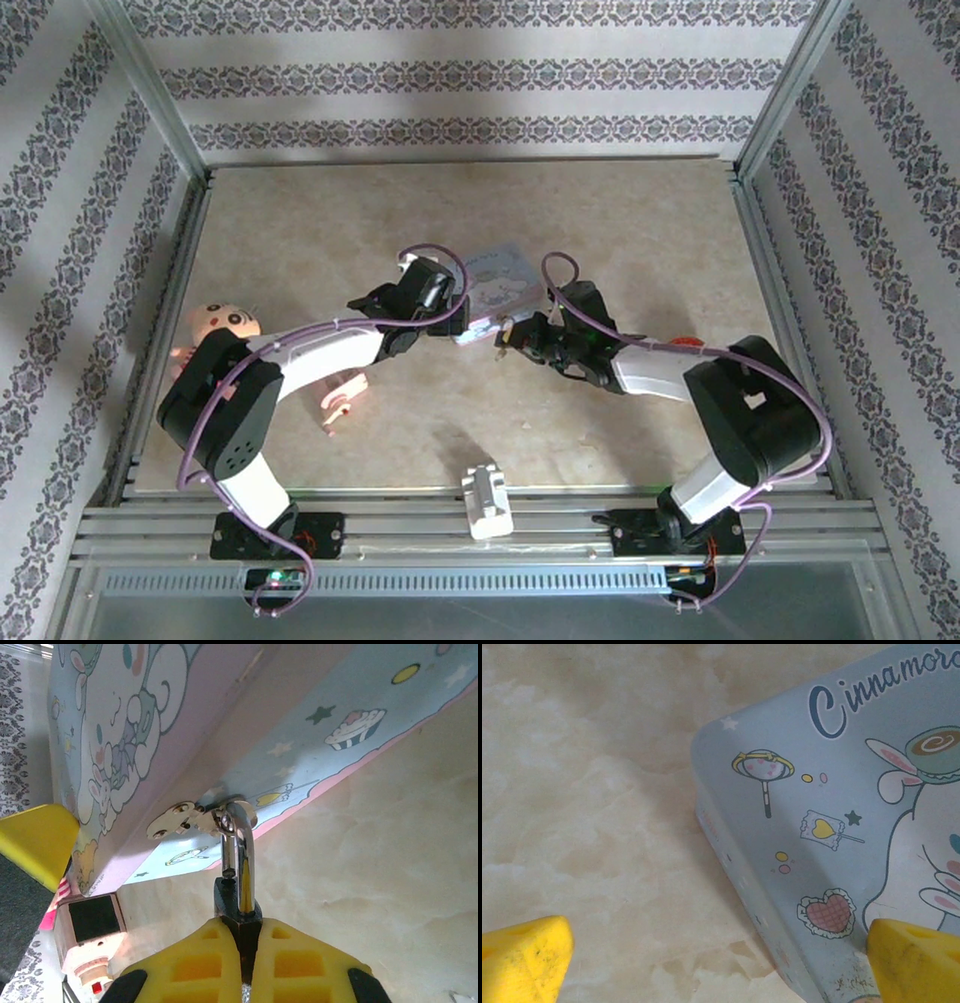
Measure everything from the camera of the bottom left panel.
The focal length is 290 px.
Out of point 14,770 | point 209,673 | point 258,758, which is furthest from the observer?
point 14,770

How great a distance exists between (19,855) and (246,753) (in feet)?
0.310

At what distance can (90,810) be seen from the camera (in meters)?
0.121

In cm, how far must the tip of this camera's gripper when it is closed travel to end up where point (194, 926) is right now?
12.3

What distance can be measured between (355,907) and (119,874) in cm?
9.7

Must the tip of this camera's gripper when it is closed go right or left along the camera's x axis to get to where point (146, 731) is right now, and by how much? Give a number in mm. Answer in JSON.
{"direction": "left", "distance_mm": 25}

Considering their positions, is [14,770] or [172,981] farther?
[14,770]

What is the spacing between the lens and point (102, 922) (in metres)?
0.299

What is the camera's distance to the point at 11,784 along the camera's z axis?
601 millimetres

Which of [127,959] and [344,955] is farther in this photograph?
[127,959]

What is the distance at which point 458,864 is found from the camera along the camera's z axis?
0.089 m

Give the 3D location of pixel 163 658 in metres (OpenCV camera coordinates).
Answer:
(-0.017, -0.038, 0.066)

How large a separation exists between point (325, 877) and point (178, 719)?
0.090m

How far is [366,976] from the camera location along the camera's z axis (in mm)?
61

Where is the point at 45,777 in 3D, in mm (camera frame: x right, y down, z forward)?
(-427, -110, 640)

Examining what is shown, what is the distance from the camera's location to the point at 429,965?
0.097 metres

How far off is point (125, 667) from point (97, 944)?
287 mm

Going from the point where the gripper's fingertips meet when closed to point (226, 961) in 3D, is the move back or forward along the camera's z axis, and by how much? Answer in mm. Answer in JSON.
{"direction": "back", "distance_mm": 26}

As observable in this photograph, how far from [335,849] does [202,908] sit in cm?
11.1

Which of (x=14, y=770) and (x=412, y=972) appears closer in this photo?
(x=412, y=972)

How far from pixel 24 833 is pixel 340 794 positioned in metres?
0.124

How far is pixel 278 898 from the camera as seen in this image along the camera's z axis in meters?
0.146

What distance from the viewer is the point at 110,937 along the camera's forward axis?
0.973 ft

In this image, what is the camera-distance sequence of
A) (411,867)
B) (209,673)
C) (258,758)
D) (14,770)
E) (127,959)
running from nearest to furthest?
(209,673) → (258,758) → (411,867) → (127,959) → (14,770)

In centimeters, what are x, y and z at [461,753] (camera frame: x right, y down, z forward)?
(6.7, -2.2, 8.7)

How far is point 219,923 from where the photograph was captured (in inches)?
3.45

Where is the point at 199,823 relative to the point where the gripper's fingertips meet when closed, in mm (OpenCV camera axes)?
(-13, -36, 1)
